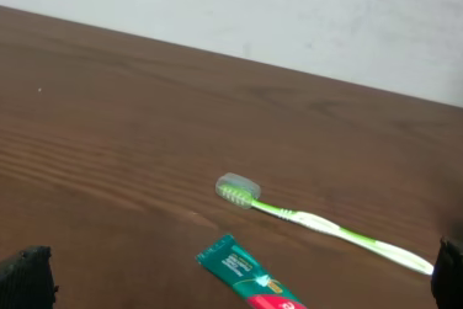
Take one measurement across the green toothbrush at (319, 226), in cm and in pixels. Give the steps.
Actual size ≈ 18.7 cm
Endpoints: (217, 181), (425, 274)
Apparent size = √((425 - 217)² + (274 - 181)²) = 228 px
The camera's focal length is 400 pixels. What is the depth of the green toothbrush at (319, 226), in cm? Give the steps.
Distance = focal length · actual size / apparent size = 400 · 18.7 / 228 = 32.8 cm
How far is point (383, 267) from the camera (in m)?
0.32
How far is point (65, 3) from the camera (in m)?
0.63
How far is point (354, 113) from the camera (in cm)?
53.6
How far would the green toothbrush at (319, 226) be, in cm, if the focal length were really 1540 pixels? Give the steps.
Distance = focal length · actual size / apparent size = 1540 · 18.7 / 228 = 126.3 cm
